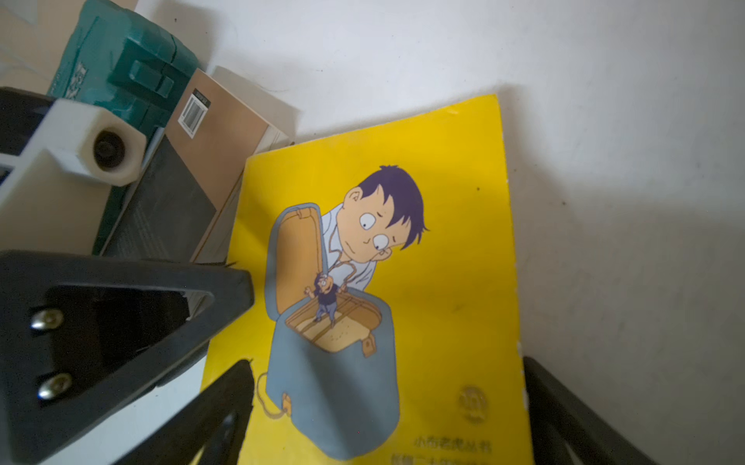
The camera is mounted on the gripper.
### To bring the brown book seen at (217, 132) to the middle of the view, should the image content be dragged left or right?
right

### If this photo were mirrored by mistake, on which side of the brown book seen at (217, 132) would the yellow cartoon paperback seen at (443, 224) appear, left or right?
left

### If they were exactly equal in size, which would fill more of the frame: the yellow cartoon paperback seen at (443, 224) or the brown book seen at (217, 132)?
the yellow cartoon paperback

